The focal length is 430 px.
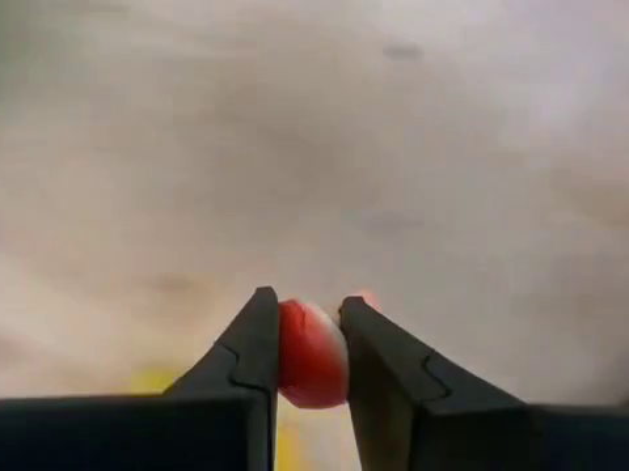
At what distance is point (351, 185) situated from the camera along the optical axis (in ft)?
0.53

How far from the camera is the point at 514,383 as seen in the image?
21.3 cm

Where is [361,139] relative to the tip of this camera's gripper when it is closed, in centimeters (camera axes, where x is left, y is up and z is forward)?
(-1.4, 5.4, 4.5)

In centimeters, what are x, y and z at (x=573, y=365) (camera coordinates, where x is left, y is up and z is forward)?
(-12.1, -6.1, 20.8)

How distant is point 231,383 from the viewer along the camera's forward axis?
61 millimetres

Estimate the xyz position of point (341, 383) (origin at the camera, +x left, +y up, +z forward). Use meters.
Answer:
(-0.005, -0.031, 0.088)

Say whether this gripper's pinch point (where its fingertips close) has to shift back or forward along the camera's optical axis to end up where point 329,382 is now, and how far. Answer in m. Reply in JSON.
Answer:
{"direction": "back", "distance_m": 0.023}

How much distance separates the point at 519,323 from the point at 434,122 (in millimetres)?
103

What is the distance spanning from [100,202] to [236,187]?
2.19 inches

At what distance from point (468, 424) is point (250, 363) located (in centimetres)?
3.3

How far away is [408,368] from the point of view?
2.73 inches

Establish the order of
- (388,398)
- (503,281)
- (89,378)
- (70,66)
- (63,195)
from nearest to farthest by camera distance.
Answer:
(388,398) < (70,66) < (63,195) < (503,281) < (89,378)

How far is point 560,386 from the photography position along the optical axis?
0.704 feet

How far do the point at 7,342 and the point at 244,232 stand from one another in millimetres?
137

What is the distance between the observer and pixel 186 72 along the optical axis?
14.1cm

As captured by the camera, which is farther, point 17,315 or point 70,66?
point 17,315

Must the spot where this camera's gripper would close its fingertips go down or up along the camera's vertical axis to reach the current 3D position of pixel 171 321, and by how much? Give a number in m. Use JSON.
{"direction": "down", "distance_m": 0.020}

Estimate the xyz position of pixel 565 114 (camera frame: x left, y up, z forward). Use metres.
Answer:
(-0.085, 0.041, 0.152)

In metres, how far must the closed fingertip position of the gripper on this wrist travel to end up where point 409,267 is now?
0.08

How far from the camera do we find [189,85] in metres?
0.14

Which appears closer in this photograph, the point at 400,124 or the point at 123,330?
the point at 400,124

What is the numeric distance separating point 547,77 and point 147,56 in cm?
13.3

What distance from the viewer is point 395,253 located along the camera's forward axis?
177mm

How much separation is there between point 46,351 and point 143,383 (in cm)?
5.0

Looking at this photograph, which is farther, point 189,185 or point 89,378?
point 89,378

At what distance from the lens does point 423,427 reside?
0.06m

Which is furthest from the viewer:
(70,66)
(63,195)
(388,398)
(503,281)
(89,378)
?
(89,378)
